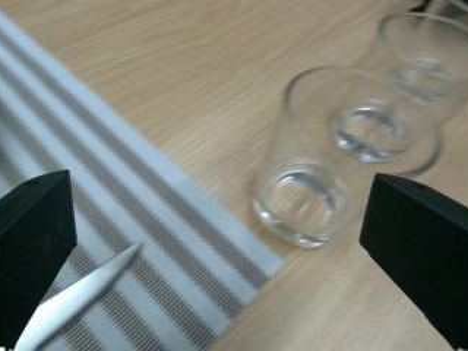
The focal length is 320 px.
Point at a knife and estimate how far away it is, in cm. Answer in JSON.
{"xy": [57, 313], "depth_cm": 16.3}
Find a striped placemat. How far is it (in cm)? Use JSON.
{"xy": [205, 266], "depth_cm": 18.7}
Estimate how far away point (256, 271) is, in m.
0.188
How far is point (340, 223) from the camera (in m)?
0.161
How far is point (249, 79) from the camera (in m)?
0.295
